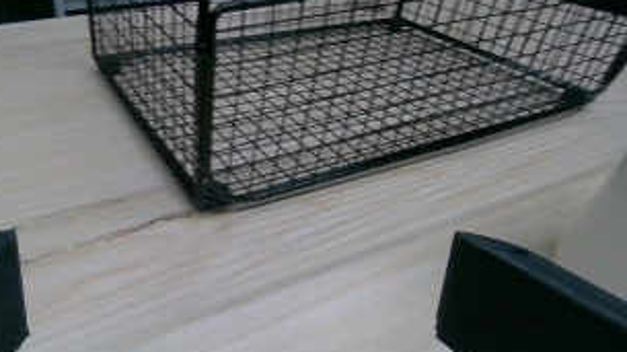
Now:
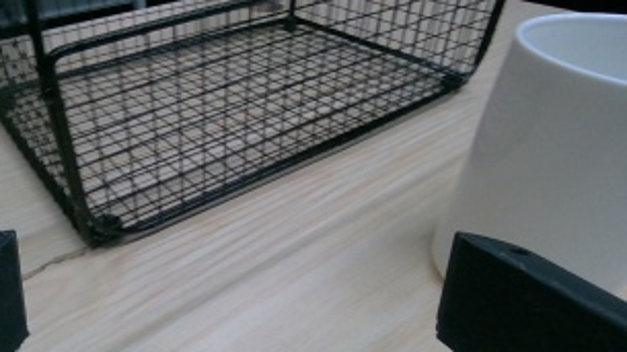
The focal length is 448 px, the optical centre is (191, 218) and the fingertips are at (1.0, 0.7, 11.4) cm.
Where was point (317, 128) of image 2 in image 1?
[427, 127]
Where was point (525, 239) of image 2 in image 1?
out of view
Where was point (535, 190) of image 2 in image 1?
out of view
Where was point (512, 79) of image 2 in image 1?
out of view
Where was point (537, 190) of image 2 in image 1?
out of view
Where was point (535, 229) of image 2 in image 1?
out of view
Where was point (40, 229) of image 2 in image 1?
[147, 187]
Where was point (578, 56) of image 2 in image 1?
out of view
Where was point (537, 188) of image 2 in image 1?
out of view
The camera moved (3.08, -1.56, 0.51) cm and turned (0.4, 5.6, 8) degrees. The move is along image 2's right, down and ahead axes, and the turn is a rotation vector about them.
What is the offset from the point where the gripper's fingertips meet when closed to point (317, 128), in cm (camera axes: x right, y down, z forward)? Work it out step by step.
Same point in image 1: (427, 127)
Lens distortion: small
Without the rotation = (427, 127) rotated by (-0.4, -5.6, -8) degrees = (360, 107)
Shift in x = 360 − 317 = 43 px
Pixels from centre = 360 − 191 = 169 px
Depth = (focal length × move right − pixels from centre × move ahead) / shift = (448 × 3.08 − 169 × 0.51) / 43 = (1379.84 − 86.19) / 43 = 1293.65 / 43 = 30.1 cm
Right of the camera = (x − centre x) × depth / focal length = (317 − 191) × 30.1 / 448 = 8.5 cm
Down from the camera = (y − centre y) × depth / focal length = (128 − 218) × 30.1 / 448 = -6.0 cm
Offset = (right, down, depth) − fingertips = (8.5, -6.0, 30.1) − (1.0, 0.7, 11.4) = (7.5, -6.7, 18.7) cm
Between the fingers? no
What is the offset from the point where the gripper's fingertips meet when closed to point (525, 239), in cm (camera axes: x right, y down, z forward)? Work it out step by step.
Same point in image 1: out of view, so can't triangulate
Estimated depth ≈ 15.6 cm
Right of the camera ≈ 11.8 cm
Down from the camera ≈ 0.7 cm
Offset = (right, down, depth) − fingertips = (11.8, 0.7, 15.6) − (1.0, 0.7, 11.4) = (10.8, 0.0, 4.2) cm
Between the fingers? no
